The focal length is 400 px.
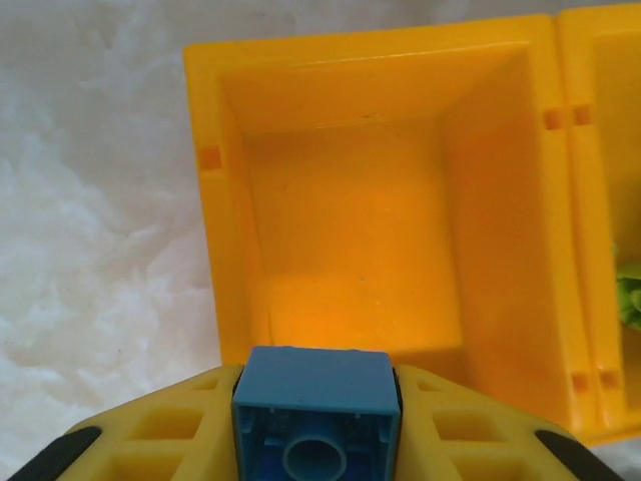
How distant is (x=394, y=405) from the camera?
0.070 metres

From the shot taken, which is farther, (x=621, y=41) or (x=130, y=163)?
(x=130, y=163)

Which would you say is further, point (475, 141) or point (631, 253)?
point (631, 253)

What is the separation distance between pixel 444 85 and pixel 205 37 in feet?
0.391

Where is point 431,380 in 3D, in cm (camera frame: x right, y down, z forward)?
(2.5, 2.9, 8.3)

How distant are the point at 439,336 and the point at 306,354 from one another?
0.142 metres

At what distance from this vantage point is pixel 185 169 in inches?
7.71

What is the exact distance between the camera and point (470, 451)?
0.190 ft

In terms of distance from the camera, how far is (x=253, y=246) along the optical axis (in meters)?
0.170

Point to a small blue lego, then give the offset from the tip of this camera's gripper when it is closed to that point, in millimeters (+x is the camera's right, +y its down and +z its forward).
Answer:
(315, 401), offset (0, -6, -23)

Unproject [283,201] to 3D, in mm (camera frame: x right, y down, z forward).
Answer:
(-15, -21, 197)

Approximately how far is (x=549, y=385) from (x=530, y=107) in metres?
0.097

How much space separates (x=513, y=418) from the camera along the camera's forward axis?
2.63 inches

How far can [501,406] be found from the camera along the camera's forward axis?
0.233 feet

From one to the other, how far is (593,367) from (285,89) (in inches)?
5.58

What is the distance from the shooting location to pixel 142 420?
66 millimetres

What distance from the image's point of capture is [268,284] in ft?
0.650

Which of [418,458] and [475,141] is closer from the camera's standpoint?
[418,458]
